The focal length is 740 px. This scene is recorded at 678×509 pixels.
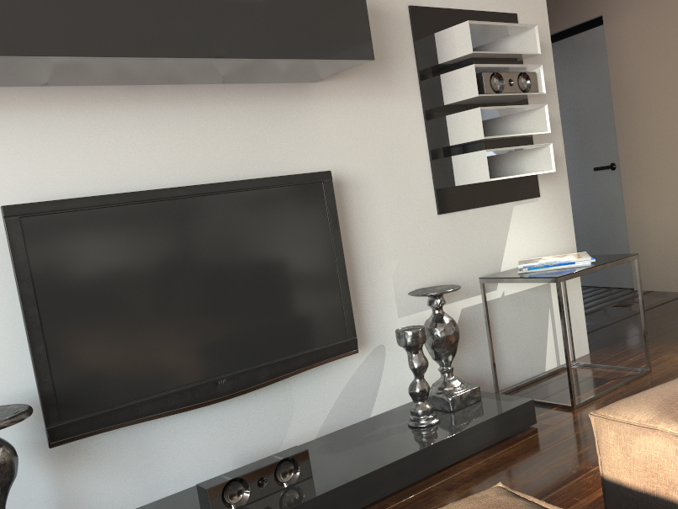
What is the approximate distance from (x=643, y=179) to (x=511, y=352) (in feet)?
8.13

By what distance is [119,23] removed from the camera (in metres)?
2.09

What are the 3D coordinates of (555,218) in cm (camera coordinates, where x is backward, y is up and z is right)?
(-372, 19, 111)

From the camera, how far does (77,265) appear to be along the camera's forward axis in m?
2.25

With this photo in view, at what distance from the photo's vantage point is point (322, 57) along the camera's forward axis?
8.08ft

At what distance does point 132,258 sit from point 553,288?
219 centimetres

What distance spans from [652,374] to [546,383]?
0.49 m

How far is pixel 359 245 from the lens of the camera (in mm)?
2999

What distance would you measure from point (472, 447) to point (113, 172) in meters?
1.55

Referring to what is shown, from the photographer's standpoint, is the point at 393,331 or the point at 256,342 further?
the point at 393,331

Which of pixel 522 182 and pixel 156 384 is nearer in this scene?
pixel 156 384

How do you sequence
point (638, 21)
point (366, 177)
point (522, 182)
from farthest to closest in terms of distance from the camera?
point (638, 21)
point (522, 182)
point (366, 177)

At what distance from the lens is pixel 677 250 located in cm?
508

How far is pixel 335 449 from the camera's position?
268 centimetres

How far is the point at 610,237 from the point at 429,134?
307 centimetres

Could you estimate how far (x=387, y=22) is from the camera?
3118mm

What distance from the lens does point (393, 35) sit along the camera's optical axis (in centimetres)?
313

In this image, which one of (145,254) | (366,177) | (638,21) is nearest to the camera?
(145,254)

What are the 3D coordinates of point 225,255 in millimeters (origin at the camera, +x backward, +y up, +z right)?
(-2516, -3, -372)

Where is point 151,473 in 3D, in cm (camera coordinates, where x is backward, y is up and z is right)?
(-249, -72, -61)

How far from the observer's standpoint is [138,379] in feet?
7.67

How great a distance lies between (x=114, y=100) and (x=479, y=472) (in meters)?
1.72

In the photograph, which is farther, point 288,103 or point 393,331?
point 393,331
